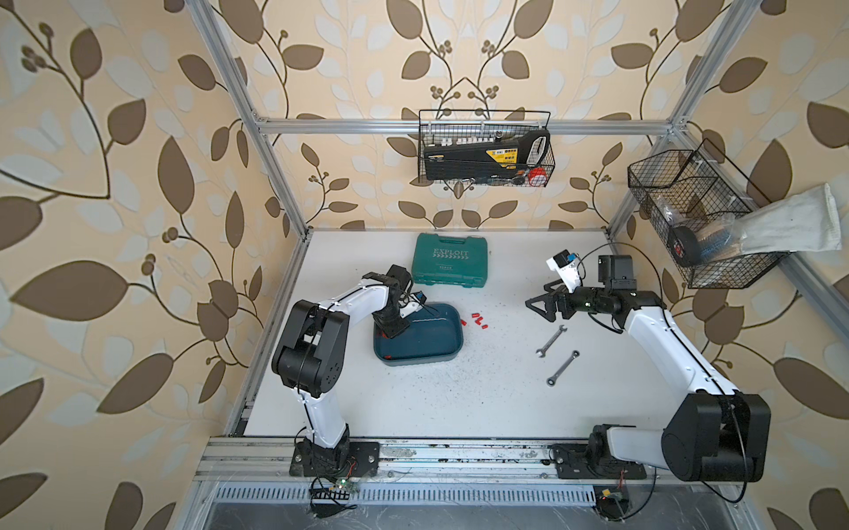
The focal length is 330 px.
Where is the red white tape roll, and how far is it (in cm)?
(537, 176), 87.5 cm
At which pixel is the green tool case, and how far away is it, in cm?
(437, 260), 108.1 cm
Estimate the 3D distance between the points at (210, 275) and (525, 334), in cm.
84.8
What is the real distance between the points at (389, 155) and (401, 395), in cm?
70.7
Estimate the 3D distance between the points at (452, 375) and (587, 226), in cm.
79.3
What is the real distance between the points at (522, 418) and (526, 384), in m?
0.087
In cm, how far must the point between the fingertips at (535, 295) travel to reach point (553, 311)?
10.5
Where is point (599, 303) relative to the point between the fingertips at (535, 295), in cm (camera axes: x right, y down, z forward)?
9.4, 0.3, -13.4
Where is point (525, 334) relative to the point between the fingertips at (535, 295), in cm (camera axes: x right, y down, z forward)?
1.2, 12.9, 14.5
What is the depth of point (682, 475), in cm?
43.6
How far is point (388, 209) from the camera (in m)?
1.196
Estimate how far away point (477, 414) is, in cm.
83.3
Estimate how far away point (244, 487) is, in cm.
72.2
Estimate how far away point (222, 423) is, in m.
0.834
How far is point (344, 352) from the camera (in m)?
0.532
